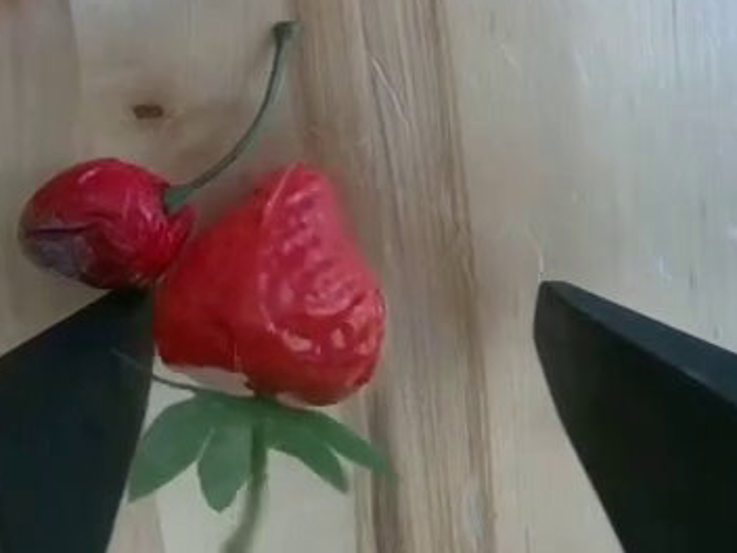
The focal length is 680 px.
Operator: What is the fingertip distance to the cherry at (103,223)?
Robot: 43 mm
